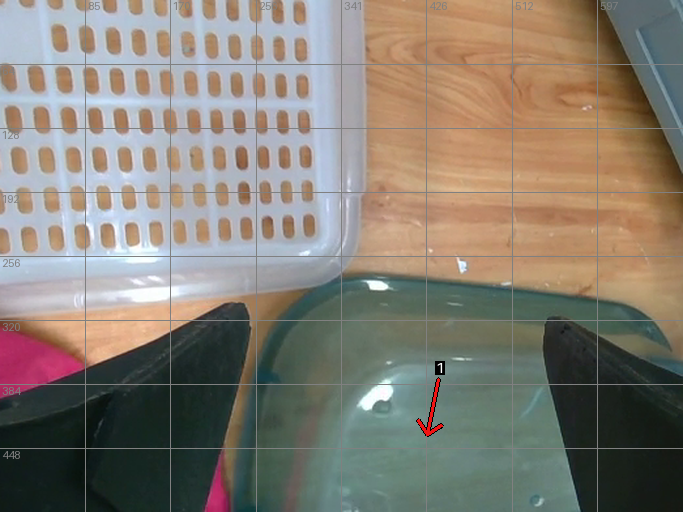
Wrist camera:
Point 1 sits 40 cm from the camera.
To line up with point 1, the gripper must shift right.
